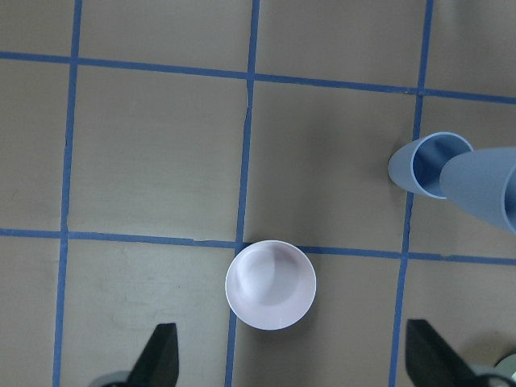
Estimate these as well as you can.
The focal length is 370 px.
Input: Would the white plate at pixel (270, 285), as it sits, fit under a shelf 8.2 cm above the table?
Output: yes
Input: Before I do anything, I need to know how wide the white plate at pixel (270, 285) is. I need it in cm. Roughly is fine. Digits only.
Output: 12
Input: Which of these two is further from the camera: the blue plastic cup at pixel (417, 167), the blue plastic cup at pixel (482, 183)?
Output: blue plastic cup at pixel (417, 167)
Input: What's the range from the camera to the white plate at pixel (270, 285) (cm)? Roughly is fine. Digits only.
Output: 53
